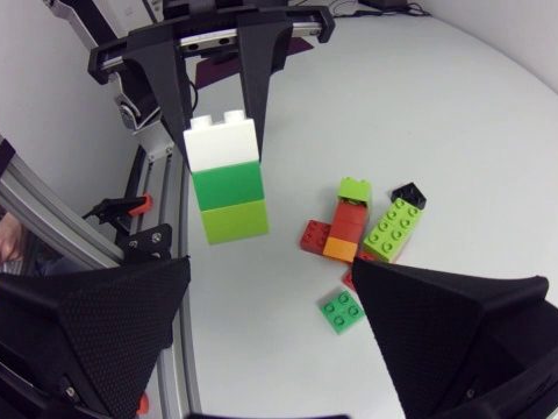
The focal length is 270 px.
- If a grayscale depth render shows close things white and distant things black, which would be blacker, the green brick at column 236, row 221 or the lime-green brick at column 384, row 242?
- the lime-green brick
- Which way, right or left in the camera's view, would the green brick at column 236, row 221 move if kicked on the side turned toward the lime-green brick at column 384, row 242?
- left
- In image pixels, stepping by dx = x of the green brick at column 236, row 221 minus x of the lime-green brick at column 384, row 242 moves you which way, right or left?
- left
